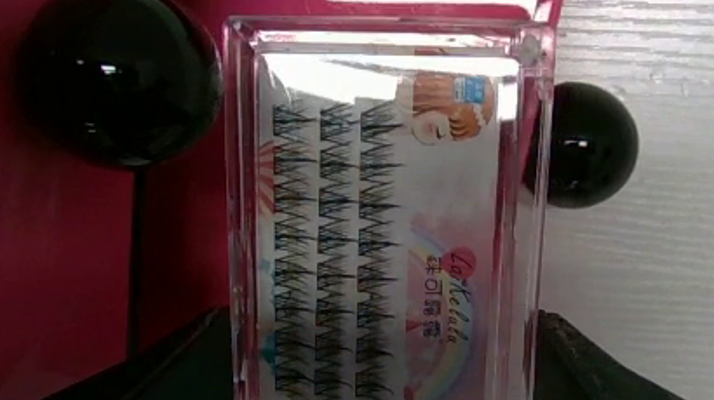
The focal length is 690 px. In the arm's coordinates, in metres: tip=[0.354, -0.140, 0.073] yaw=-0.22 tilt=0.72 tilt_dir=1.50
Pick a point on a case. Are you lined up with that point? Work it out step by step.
Case: at (383, 221)
Going straight down, the gripper lands at: (383, 327)
Gap right in the picture ~ 0.002 m
Gap up in the picture ~ 0.024 m
Picture right, in the arm's axes = (cos(yaw), sin(yaw)) = (cos(-0.22), sin(-0.22)) = (0.976, -0.218)
Picture up, in the arm's axes = (-sin(yaw), cos(yaw)) = (0.218, 0.976)
Move = gap right * picture right + gap up * picture up = 0.002 * (0.976, -0.218) + 0.024 * (0.218, 0.976) = (0.007, 0.023) m
New position = tip + move = (0.354, -0.140) + (0.007, 0.023) = (0.361, -0.117) m
Length of the move = sqrt(0.007**2 + 0.023**2) = 0.024 m
Lined up (within 0.02 m)? 0.024 >= 0.02, so no
